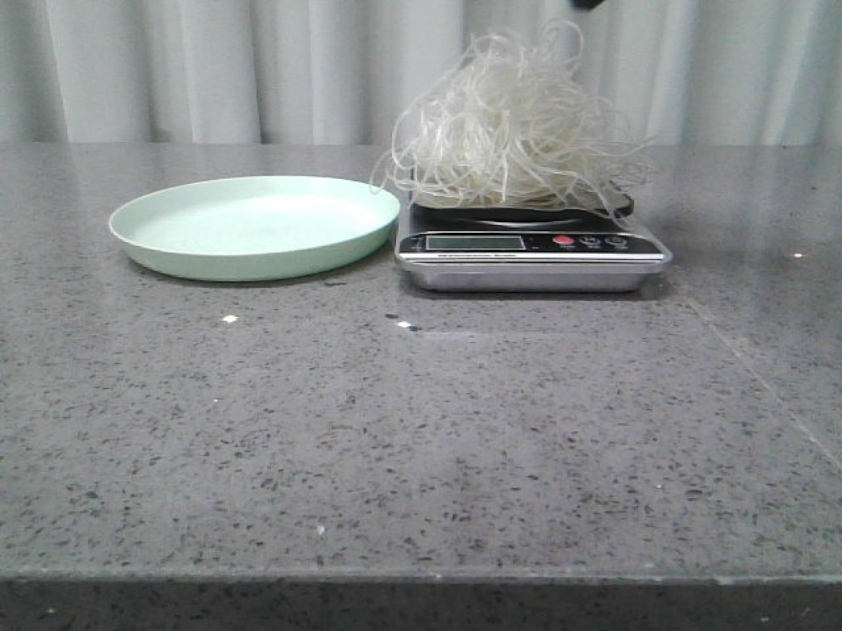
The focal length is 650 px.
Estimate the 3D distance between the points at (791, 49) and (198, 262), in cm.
70.5
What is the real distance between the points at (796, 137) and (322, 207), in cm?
58.9
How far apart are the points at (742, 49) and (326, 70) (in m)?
0.502
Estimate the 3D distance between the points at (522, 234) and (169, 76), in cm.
62.0
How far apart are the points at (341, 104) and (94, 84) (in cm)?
28.3
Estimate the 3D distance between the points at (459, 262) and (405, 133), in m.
0.484
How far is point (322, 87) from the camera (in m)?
0.738
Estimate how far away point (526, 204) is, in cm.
37.2
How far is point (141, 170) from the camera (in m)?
0.797
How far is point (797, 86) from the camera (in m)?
0.733
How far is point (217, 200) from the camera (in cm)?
49.5
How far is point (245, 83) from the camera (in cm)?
75.1
